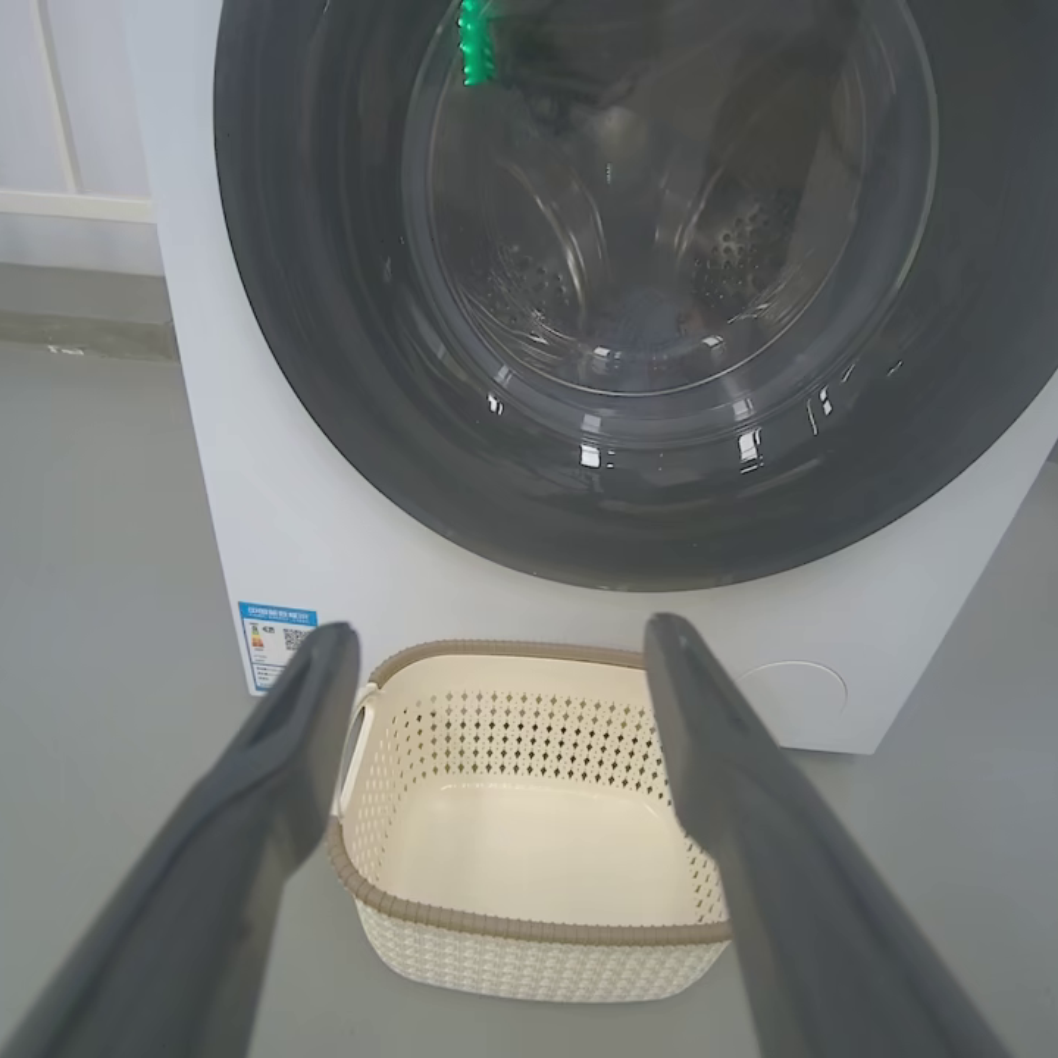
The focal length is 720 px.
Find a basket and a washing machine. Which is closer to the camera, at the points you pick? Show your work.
Basket: pixel (525, 872), depth ~ 54.0 cm
Washing machine: pixel (656, 288), depth ~ 44.4 cm
Compare the depths: 44.4 < 54.0
Closer to the camera: washing machine
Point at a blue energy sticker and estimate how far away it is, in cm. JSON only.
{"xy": [276, 626], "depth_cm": 58.3}
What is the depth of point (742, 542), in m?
0.463
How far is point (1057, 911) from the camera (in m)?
0.541
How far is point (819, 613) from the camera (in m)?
0.545
